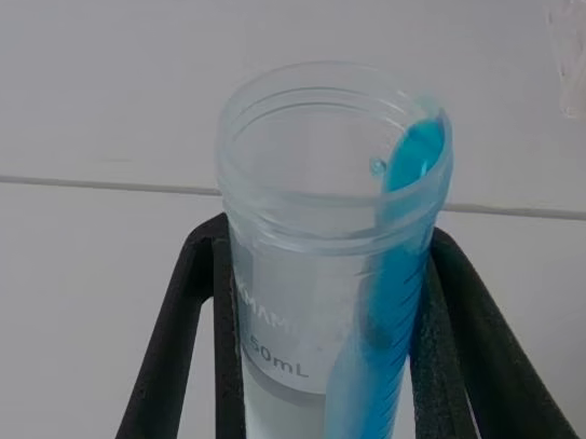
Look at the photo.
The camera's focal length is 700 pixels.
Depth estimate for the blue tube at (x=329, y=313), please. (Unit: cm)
10.9 cm or so.
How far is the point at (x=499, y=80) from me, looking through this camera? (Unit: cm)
I'd say 47.3 cm.
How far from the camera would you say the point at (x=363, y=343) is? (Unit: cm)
It's 11.4 cm away.
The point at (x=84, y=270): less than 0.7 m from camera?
Yes
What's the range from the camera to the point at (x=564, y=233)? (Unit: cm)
Roughly 39.4 cm from the viewpoint.
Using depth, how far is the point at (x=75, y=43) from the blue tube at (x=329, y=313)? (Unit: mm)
roughly 419 mm
